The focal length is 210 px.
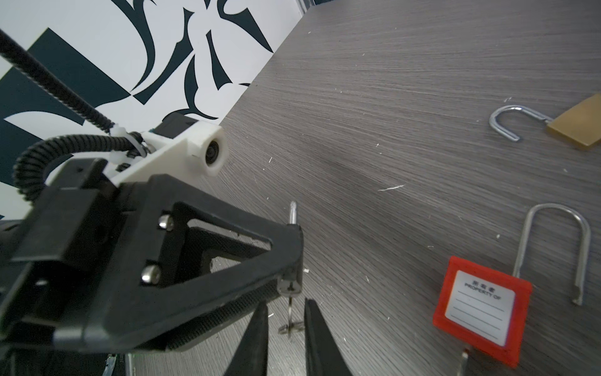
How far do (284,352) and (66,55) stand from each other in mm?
573

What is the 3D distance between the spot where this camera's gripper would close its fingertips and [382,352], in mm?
116

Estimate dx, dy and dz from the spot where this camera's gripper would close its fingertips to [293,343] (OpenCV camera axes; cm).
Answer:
(0.7, 8.2, 10.0)

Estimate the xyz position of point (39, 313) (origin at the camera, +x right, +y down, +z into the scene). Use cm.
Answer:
(-7.8, 3.6, 6.6)

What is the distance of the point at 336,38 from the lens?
406 millimetres

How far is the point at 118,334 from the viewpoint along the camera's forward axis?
0.068 m

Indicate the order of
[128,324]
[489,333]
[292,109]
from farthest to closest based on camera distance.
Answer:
1. [292,109]
2. [489,333]
3. [128,324]

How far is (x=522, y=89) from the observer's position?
0.190 metres

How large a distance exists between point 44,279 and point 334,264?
0.192m

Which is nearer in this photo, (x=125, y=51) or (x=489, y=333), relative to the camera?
(x=489, y=333)

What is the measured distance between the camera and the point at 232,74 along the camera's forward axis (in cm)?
55.5

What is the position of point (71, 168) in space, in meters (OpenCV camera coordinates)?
(-0.091, -0.009, 0.089)

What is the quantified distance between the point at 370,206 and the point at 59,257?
21.7 cm

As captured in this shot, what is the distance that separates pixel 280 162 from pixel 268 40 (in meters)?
0.427

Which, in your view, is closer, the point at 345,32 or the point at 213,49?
the point at 345,32

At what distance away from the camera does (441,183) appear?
19.0cm

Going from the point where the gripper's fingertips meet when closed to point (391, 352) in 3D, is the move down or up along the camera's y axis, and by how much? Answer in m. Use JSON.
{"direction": "down", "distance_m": 0.062}

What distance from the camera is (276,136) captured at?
0.362 meters

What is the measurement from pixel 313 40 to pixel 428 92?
308 mm

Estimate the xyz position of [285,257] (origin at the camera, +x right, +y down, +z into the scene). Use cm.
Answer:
(-0.1, 2.9, 9.8)

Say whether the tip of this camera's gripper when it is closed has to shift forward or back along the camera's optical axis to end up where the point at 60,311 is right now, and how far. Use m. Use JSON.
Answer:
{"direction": "back", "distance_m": 0.023}

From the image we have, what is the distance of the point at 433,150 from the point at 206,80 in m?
0.520

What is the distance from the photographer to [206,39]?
0.495 metres

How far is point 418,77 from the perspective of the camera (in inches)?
10.17

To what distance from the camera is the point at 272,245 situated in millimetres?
101

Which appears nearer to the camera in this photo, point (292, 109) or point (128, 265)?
point (128, 265)

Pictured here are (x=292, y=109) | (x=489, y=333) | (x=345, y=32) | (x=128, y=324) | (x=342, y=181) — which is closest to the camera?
(x=128, y=324)
